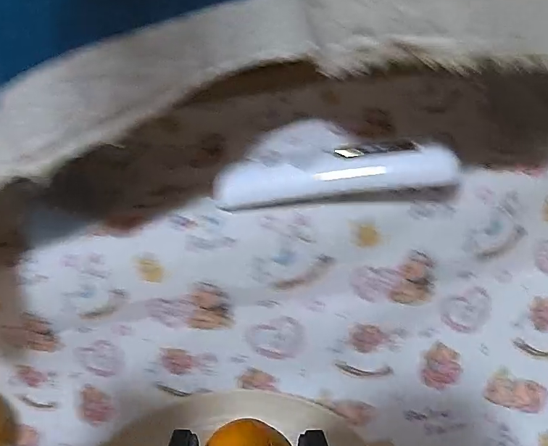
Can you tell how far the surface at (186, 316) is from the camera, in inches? 11.1 inches
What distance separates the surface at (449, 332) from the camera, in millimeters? 283 millimeters
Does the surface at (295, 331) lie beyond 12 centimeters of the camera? yes
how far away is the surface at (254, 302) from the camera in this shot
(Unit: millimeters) 277 millimeters
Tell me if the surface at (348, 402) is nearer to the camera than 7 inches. no
